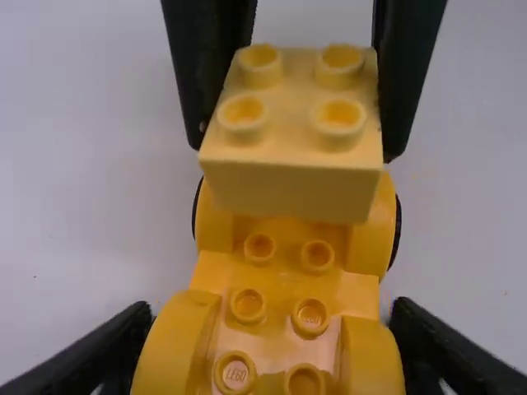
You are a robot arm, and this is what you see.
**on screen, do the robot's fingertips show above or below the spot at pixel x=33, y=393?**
above

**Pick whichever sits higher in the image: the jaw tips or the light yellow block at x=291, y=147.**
the light yellow block at x=291, y=147

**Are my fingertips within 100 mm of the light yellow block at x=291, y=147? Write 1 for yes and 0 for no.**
1

